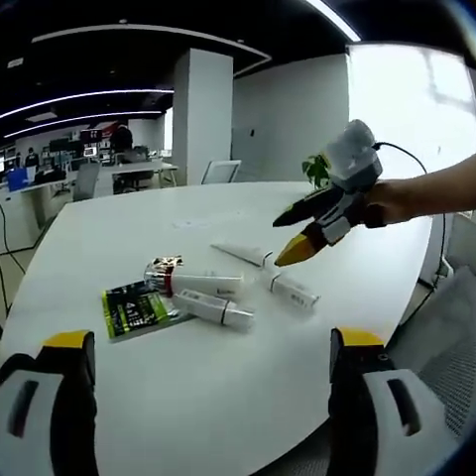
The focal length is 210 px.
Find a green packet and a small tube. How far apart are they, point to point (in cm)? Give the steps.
Green packet: pixel (133, 307), depth ≈ 30.5 cm
Small tube: pixel (221, 311), depth ≈ 27.8 cm
Offset across the image ≈ 14.0 cm
Depth offset = 30.5 − 27.8 = 2.7 cm
Distance = √(offset across the image² + depth offset²) = √(14.0² + 2.7²) = 14.3 cm
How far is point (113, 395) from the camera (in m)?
0.169
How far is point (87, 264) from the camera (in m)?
0.417
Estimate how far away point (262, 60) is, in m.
2.567
